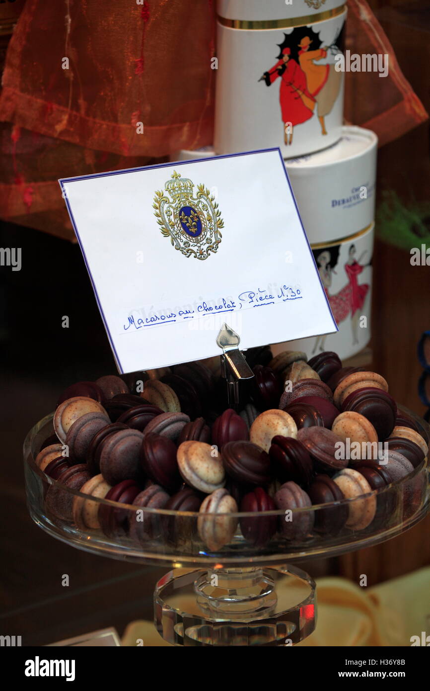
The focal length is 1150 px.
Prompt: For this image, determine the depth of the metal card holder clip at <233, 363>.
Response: 69.6 centimetres

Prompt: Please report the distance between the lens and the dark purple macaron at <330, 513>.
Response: 62.3 centimetres

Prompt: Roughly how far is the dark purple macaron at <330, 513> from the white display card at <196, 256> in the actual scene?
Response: 18.8 centimetres

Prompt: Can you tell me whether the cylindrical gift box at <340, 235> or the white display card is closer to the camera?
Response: The white display card

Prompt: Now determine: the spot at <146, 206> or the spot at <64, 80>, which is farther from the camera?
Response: The spot at <64, 80>

